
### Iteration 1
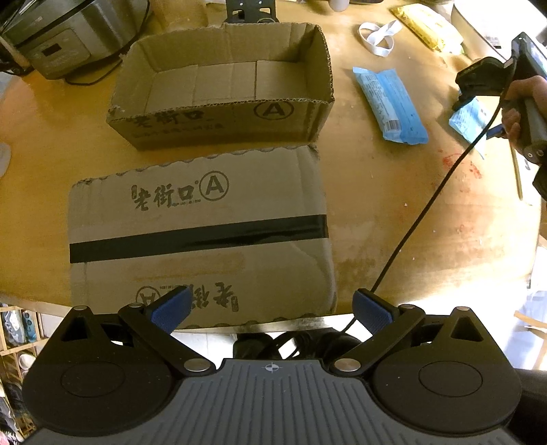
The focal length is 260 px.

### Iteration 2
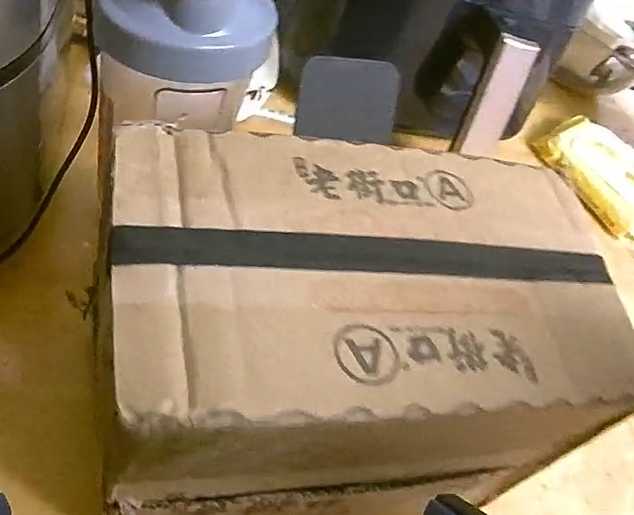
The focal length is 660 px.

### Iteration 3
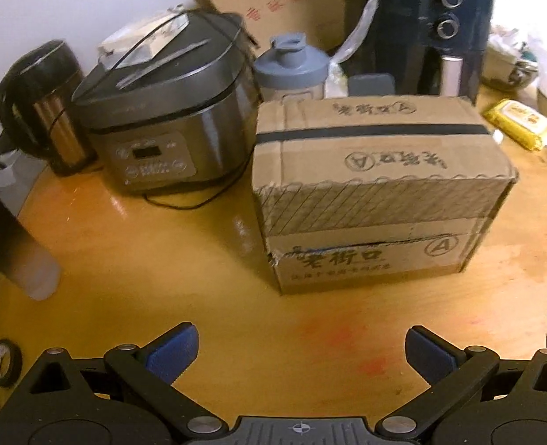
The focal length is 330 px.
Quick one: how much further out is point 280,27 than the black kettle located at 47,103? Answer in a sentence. Depth-wise, point 280,27 exceeds the black kettle located at 47,103 by 135 mm.
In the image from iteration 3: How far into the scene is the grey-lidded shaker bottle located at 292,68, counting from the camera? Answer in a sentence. The distance from the camera to the grey-lidded shaker bottle located at 292,68 comes out to 340 mm.
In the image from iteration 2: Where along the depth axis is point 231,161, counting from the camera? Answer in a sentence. Relative to the camera, point 231,161 sits at a depth of 250 mm.
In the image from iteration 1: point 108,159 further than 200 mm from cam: yes
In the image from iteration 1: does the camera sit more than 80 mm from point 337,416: no
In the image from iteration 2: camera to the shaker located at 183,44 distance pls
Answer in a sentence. The distance from the camera to the shaker located at 183,44 is 274 mm.
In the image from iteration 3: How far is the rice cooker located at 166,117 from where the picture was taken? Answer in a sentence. Along the camera's viewing axis, the rice cooker located at 166,117 is 351 mm out.
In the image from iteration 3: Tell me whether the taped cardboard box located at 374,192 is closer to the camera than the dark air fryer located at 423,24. yes
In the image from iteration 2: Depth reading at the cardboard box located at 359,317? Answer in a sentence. The cardboard box located at 359,317 lies at roughly 222 mm from the camera.
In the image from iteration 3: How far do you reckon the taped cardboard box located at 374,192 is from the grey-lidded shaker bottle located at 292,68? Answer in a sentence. The vector from the taped cardboard box located at 374,192 to the grey-lidded shaker bottle located at 292,68 has a length of 188 mm.
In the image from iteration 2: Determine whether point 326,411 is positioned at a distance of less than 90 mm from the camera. no
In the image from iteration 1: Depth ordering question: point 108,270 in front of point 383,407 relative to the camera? no
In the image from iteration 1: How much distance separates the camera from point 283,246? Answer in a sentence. The distance between the lens and point 283,246 is 183 mm.
